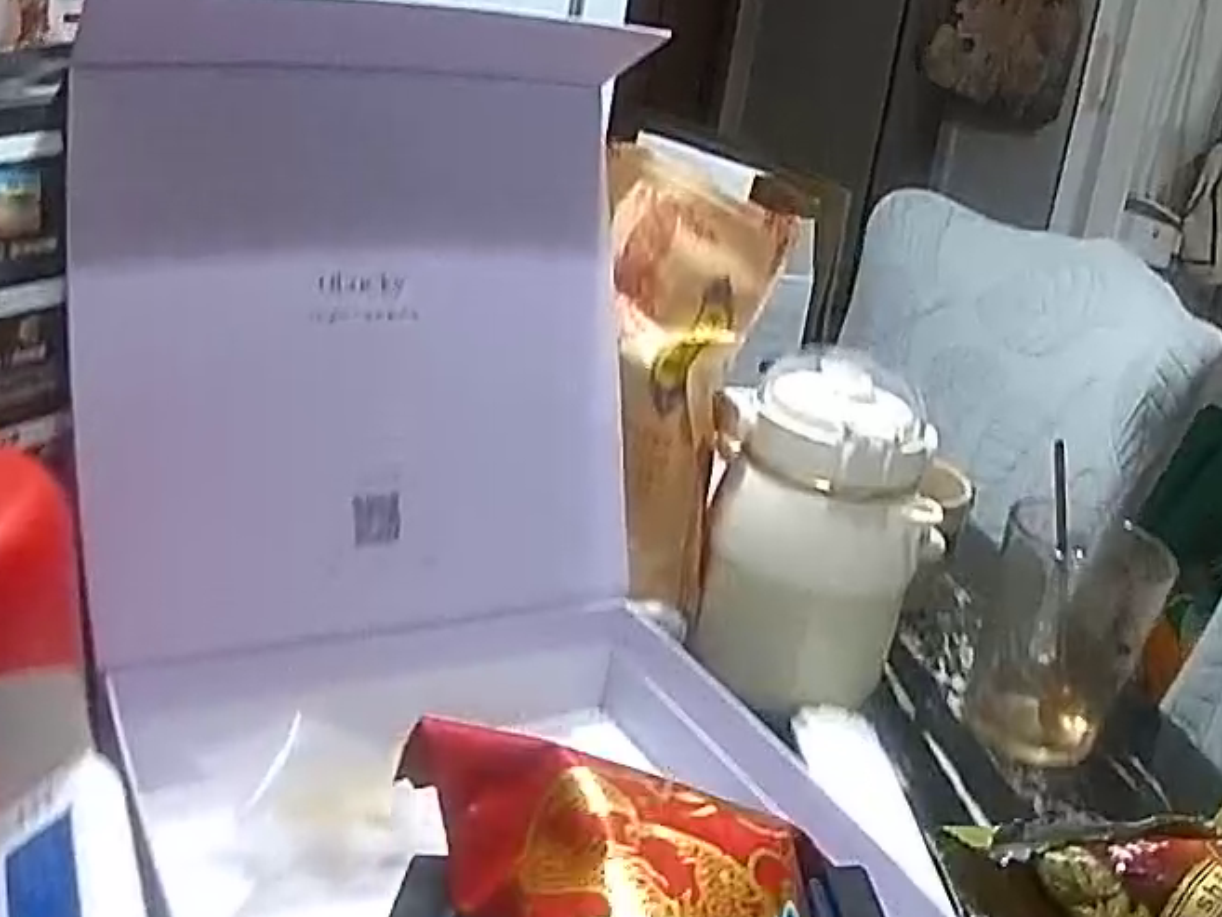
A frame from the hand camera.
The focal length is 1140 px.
(1) Can the hand, opened 200 mm, get around the cream kettle at column 832, row 501? Write 1 for yes and 0 for no.
Solution: 1
(2) Checking: how far is the lilac box at column 346, row 374 from my camera right now (millimetres)? Roughly is fine.
Solution: 414 mm
(3) The cream kettle at column 832, row 501 length (millimetres)? Roughly is fine.
Solution: 157 mm
